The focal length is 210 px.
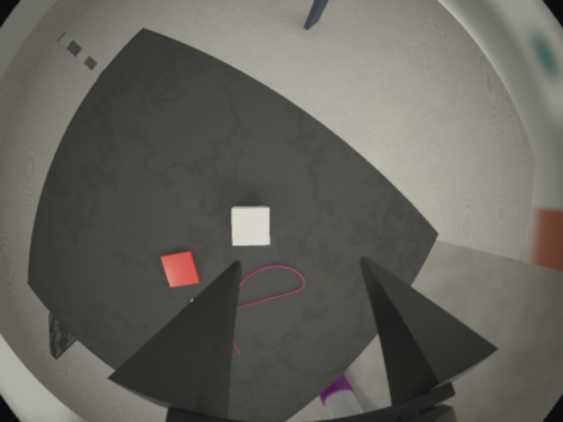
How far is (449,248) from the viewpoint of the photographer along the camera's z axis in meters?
0.41

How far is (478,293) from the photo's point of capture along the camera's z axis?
27.3 centimetres

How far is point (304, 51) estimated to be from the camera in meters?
1.17

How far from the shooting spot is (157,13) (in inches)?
37.15

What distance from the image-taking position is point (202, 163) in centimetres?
31.2

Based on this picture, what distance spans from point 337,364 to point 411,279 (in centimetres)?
26.1

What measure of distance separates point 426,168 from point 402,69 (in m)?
0.89

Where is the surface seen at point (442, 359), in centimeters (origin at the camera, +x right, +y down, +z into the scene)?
(4.7, 4.3, 3.7)

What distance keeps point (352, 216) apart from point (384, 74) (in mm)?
1593

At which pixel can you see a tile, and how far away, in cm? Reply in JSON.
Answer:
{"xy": [180, 268], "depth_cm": 30.9}

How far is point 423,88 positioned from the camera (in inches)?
52.87

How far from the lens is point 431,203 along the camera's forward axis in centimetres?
140.4

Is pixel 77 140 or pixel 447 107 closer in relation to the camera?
pixel 77 140

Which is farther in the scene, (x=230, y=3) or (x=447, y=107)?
(x=447, y=107)

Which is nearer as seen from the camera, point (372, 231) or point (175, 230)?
point (175, 230)

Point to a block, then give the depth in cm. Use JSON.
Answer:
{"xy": [250, 225], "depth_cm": 28.0}

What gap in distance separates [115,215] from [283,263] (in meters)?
0.32

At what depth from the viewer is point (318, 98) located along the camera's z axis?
1.20m

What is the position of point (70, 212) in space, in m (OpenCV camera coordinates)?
(-0.429, 0.003, 0.269)
